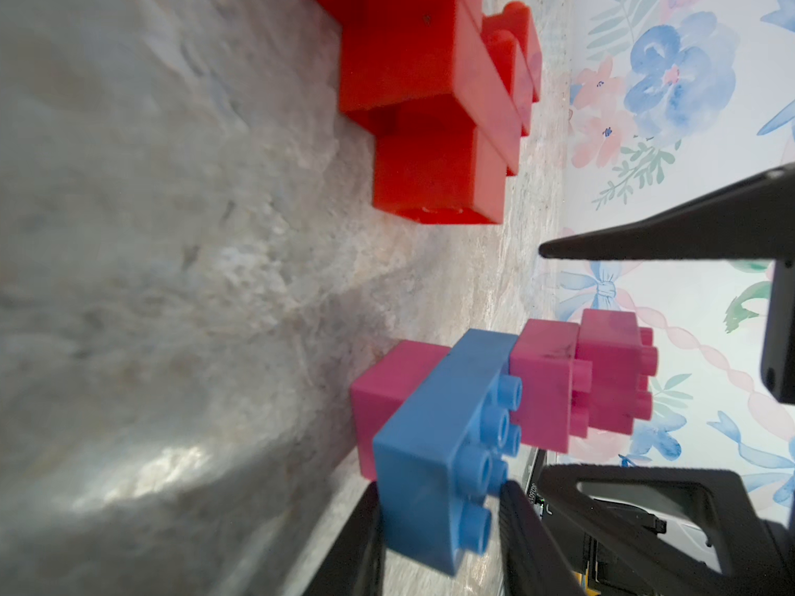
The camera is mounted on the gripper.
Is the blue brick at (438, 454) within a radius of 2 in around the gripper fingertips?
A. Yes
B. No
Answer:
A
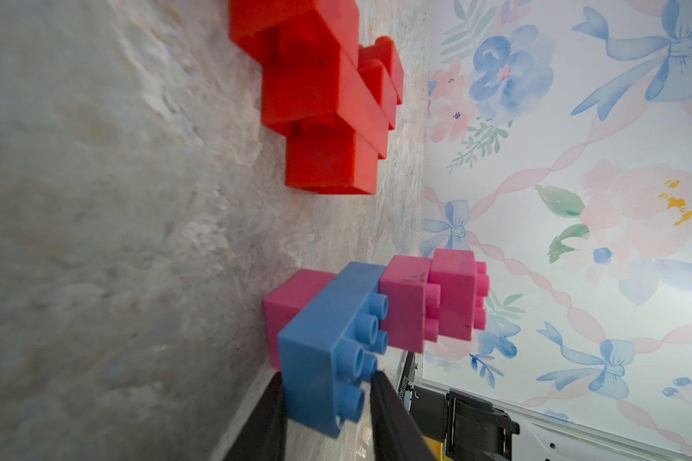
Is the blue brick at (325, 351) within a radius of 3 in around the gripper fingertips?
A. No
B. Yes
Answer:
B
